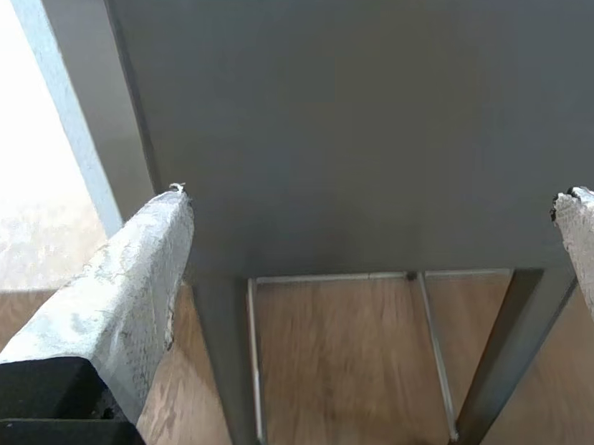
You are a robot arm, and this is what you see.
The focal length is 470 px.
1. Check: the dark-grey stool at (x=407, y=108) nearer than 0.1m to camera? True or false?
false
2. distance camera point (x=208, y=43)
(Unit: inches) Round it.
10in
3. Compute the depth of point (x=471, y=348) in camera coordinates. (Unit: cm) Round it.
92cm
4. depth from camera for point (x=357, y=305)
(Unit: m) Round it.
0.99m
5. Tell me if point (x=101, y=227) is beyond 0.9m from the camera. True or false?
true
